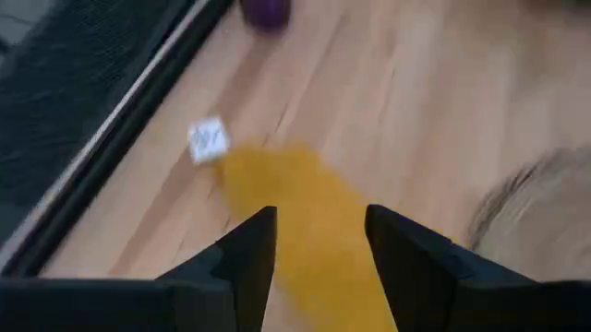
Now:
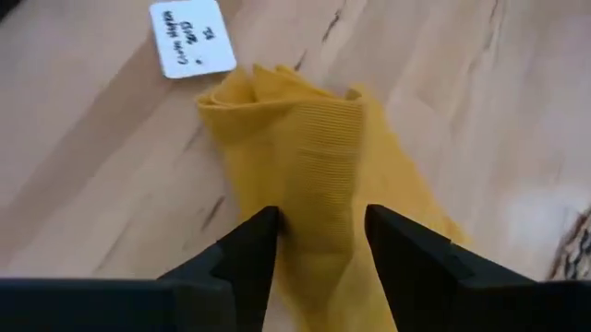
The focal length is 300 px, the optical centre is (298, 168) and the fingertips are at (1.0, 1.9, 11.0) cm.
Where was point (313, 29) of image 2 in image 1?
[274, 114]
